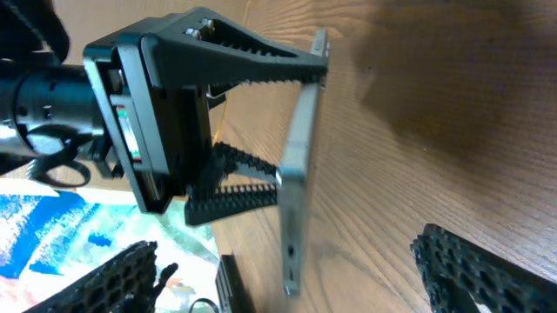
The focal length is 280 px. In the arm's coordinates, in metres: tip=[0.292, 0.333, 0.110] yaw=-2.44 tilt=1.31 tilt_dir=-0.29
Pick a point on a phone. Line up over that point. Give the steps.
Phone: pixel (294, 230)
Where the gripper would land: (491, 277)
Offset right in the picture ≈ 0.003 m
Offset up in the picture ≈ 0.009 m
Picture right, in the arm's axes = (cos(yaw), sin(yaw)) = (cos(-2.44), sin(-2.44)) = (-0.764, -0.645)
Picture up, in the arm's axes = (-sin(yaw), cos(yaw)) = (0.645, -0.764)
Move = offset right * picture right + offset up * picture up = 0.003 * (-0.764, -0.645) + 0.009 * (0.645, -0.764) = (0.004, -0.009) m
Goal = tip + move = (0.292, 0.333) + (0.004, -0.009) = (0.296, 0.324) m
Distance to move = sqrt(0.004^2 + (-0.009)^2) = 0.010 m
Lined up before moving (within 0.02 m)? 0.010 < 0.02, so yes
